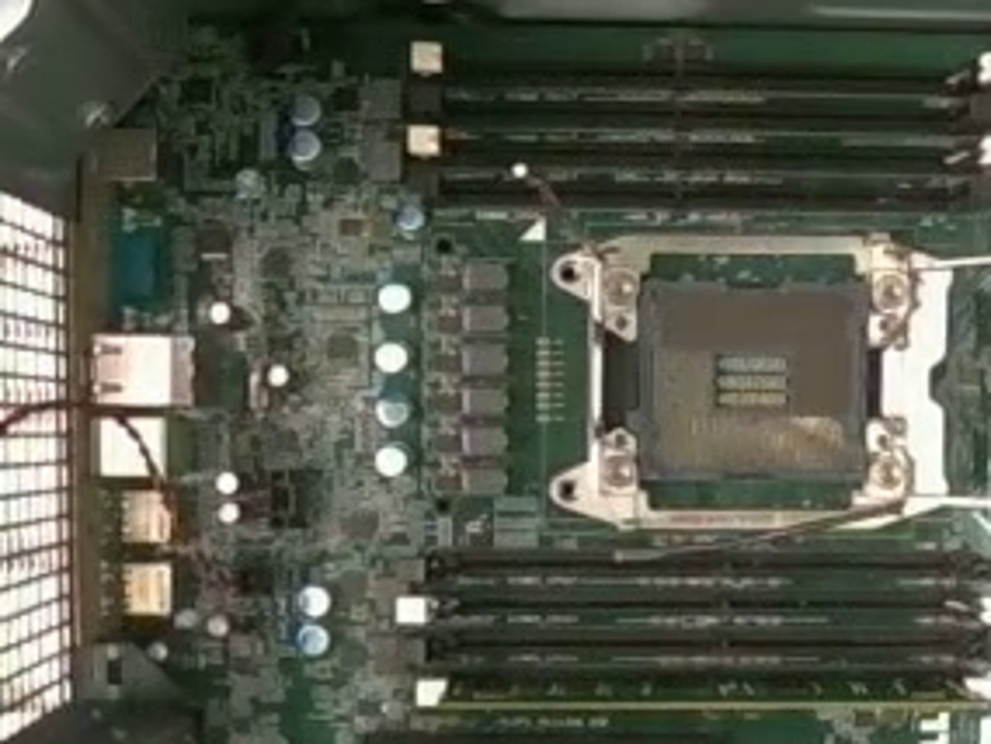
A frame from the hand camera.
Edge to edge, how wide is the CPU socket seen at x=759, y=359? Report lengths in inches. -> 3.4
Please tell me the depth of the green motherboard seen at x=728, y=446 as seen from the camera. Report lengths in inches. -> 13.9
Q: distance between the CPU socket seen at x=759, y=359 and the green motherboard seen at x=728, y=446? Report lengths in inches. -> 0.9
